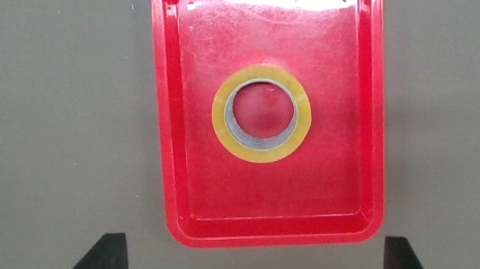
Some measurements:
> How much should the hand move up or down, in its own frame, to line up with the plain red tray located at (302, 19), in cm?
Up by 10.0 centimetres
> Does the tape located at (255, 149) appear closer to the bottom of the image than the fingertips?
No
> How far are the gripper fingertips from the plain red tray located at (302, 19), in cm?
39.4 centimetres
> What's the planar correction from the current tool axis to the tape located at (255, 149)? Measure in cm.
Left by 2.5 centimetres, down by 4.8 centimetres
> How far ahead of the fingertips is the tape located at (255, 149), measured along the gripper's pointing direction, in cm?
33.0 centimetres
